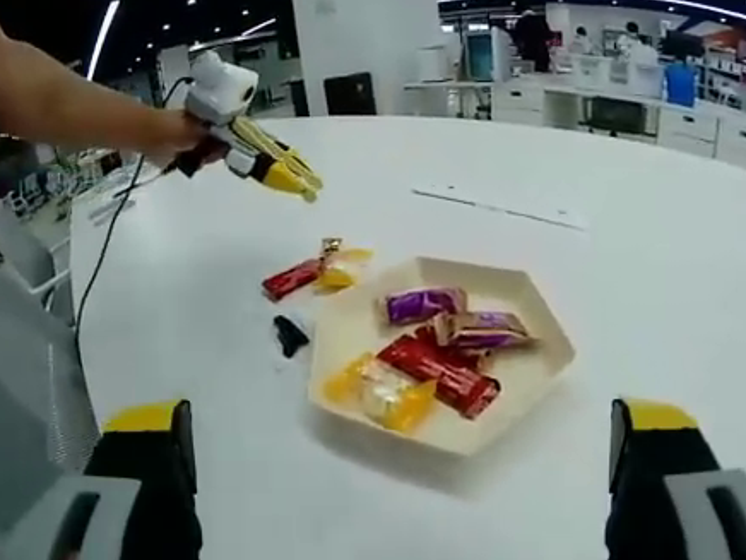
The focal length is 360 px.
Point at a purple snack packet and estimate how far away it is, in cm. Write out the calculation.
Pixel: (414, 305)
Edges: (385, 312), (466, 296)
Span in the image = √((466 - 385)² + (312 - 296)²) = 83 px
True span ≈ 7.6 cm
Depth = focal length × true span / span in the image = 360 × 7.6 / 83 = 33.0 cm
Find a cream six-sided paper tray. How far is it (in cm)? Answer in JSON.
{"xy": [349, 327], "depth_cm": 32.4}
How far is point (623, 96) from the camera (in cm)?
178.6
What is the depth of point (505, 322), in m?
0.282
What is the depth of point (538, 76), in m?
2.614
